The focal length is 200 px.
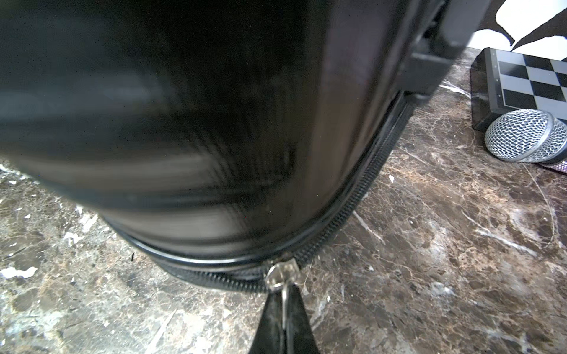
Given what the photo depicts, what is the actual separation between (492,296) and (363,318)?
0.358 ft

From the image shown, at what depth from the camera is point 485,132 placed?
25.2cm

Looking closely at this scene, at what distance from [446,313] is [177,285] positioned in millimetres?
217

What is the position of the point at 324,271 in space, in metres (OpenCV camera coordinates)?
(0.038, 0.073, 0.171)

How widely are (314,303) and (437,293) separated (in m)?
0.102

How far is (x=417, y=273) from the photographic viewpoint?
0.559 ft

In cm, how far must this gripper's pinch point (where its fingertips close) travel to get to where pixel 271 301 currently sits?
1.7

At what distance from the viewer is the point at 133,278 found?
168mm

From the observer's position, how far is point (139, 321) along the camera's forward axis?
0.153 m

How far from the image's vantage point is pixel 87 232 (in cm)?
18.9

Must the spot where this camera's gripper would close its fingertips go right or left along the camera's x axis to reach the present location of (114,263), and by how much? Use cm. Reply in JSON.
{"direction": "left", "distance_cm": 14.7}

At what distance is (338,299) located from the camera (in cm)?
16.0

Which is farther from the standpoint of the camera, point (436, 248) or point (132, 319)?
point (436, 248)

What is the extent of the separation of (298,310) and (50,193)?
286 mm

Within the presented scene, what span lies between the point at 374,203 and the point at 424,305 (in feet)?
0.284

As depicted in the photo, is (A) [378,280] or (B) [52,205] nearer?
(A) [378,280]

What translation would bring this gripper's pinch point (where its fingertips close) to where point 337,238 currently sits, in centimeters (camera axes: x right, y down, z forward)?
(5.3, 0.0, 9.0)

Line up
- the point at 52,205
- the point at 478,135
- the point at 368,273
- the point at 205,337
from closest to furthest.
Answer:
the point at 205,337 → the point at 368,273 → the point at 52,205 → the point at 478,135

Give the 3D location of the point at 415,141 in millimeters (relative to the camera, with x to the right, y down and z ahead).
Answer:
(167, -45, 245)

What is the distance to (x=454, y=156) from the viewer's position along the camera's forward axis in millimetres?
234

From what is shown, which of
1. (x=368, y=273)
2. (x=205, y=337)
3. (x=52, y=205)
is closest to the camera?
(x=205, y=337)

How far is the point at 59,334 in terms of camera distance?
0.149 meters

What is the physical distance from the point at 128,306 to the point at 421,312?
0.232m

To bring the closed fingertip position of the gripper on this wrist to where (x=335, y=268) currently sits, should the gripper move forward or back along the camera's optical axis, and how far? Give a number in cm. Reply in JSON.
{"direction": "forward", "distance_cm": 7.8}

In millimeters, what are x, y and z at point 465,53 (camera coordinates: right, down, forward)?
(323, -207, 347)

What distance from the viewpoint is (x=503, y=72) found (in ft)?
0.881

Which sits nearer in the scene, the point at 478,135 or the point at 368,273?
the point at 368,273
